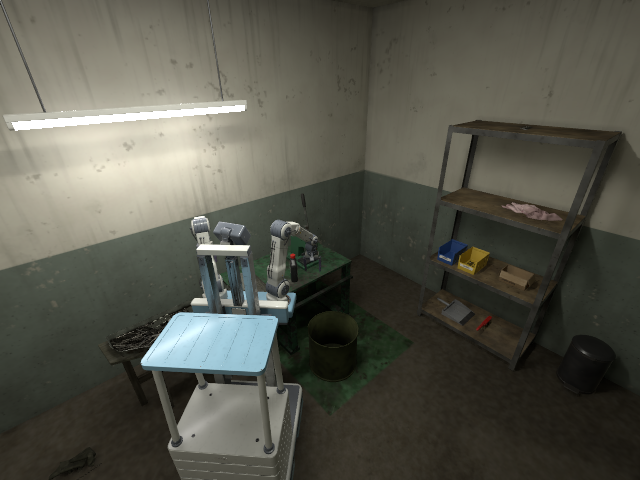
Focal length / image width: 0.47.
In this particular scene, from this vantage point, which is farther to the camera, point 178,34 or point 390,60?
point 390,60

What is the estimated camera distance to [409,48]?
2.776 m

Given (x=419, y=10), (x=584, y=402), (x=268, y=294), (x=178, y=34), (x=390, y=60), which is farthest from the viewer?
(x=390, y=60)

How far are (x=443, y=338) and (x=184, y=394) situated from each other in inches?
87.70

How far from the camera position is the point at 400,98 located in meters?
2.999

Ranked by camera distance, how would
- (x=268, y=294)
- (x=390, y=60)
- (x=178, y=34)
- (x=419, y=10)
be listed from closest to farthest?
(x=268, y=294) → (x=178, y=34) → (x=419, y=10) → (x=390, y=60)

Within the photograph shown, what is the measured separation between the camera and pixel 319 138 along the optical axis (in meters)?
3.040

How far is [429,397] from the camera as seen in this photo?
2.303 m

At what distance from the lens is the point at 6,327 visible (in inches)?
76.19

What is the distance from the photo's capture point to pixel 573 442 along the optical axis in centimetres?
200.7

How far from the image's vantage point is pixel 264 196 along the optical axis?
2854mm

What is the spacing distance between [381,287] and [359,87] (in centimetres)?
214.8

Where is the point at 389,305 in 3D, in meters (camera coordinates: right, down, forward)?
(0.728, 0.686, 3.233)

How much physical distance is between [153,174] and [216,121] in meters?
0.607

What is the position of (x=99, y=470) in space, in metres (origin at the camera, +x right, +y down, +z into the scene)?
(-1.362, 1.424, 1.907)

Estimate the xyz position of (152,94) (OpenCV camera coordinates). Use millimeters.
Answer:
(-1093, -949, 2014)

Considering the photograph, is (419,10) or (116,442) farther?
(419,10)

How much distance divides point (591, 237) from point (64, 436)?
3.917 m

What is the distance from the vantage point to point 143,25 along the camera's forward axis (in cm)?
186.4

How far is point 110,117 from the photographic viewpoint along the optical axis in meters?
1.606

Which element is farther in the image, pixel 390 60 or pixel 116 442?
pixel 390 60

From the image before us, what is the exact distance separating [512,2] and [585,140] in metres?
1.171

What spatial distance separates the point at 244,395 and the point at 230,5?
8.233 ft
